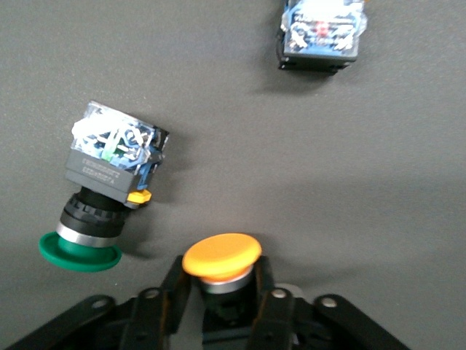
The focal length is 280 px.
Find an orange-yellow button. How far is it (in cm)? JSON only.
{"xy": [220, 258], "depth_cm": 13.7}
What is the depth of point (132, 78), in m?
0.155
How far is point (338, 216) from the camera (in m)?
0.160
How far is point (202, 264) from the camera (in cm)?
13.6
